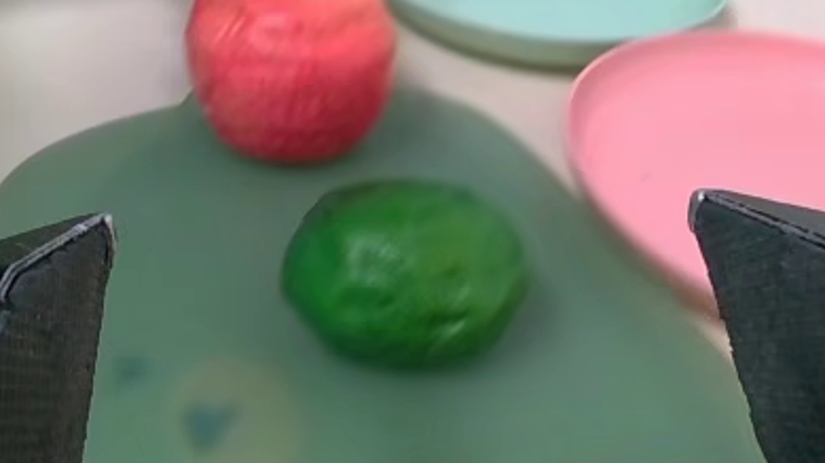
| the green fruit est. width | 2.7 inches. |
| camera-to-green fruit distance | 8.6 inches. |
